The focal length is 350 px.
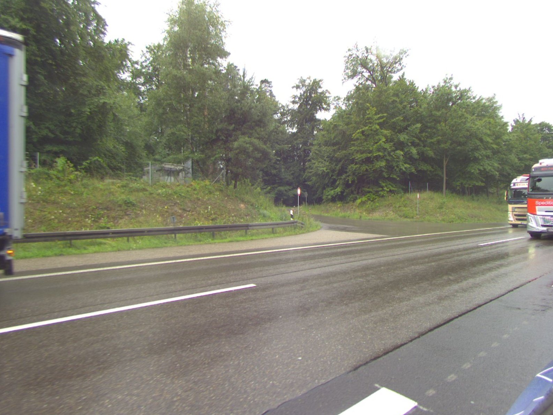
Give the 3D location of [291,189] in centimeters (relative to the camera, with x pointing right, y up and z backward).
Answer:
(272, 318, -6461)

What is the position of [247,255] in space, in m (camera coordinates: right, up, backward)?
(-0.88, -1.40, -10.40)

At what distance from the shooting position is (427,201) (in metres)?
36.3

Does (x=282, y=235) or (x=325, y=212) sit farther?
(x=325, y=212)

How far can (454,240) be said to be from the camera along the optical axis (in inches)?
596

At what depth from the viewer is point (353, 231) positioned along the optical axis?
67.0 ft

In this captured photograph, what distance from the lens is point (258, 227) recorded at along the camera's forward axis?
1768 centimetres

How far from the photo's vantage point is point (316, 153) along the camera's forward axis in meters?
46.4

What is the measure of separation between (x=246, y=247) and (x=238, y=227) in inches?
159

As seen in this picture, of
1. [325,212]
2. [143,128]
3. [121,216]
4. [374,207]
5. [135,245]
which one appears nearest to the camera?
[135,245]

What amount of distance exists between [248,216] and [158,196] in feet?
16.7

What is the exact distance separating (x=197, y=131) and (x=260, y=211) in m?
6.86

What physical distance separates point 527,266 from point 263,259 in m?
6.65

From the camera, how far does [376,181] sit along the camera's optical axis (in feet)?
129

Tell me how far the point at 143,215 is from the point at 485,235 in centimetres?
1685

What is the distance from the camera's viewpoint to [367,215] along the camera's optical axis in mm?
35781

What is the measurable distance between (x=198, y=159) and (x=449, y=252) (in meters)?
15.3

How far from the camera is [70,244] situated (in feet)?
40.3

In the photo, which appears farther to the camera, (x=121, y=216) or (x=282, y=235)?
(x=282, y=235)

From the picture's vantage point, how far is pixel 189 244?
1454 cm

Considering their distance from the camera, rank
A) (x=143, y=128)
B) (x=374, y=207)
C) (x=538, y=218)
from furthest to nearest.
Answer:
(x=374, y=207), (x=143, y=128), (x=538, y=218)

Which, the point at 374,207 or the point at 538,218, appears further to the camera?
the point at 374,207

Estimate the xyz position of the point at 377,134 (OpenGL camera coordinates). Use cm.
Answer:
(1085, 749, -3747)
